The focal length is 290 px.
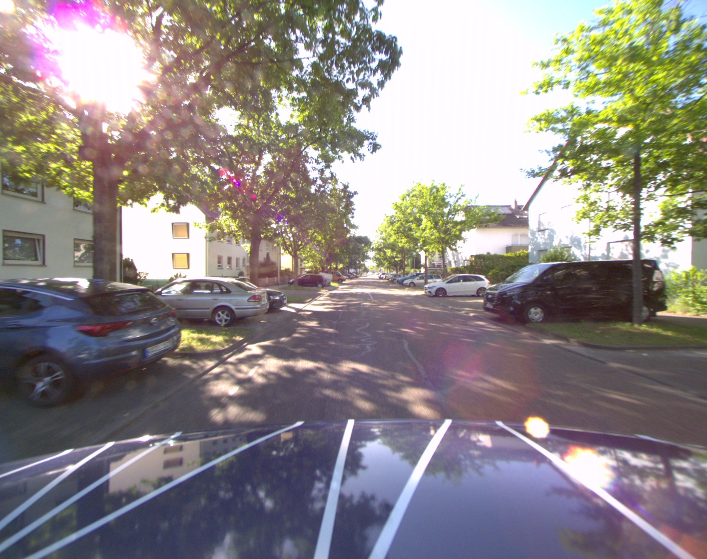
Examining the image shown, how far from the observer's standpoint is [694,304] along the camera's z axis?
947cm

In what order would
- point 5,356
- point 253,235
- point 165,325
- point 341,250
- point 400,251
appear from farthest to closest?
point 341,250, point 400,251, point 253,235, point 165,325, point 5,356

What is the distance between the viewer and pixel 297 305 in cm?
1523

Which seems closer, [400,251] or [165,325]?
[165,325]

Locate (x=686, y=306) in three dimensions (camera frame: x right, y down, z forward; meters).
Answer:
(11.21, 0.89, 9.78)

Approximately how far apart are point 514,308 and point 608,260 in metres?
11.9

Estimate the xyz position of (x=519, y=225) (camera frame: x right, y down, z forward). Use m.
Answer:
(19.19, -6.19, 33.29)

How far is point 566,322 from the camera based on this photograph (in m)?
9.92

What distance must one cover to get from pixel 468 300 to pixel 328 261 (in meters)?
31.4

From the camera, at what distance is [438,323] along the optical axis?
968cm

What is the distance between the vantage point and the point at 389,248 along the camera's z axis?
43.5 meters

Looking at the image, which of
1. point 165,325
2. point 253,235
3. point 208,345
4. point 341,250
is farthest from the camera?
point 341,250

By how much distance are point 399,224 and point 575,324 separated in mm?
18808

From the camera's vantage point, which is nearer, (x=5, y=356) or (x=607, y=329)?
(x=5, y=356)

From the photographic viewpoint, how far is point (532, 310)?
28.5 ft

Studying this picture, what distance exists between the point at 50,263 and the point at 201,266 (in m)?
13.4

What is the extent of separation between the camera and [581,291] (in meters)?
8.61

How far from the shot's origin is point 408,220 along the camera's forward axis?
90.5 ft

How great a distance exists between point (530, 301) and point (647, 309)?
11.4ft

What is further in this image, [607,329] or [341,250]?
[341,250]

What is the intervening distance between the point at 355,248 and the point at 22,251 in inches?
1673

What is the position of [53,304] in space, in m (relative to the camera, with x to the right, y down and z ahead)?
(-3.68, 0.30, 3.50)

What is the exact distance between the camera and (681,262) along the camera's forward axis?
40.6 feet
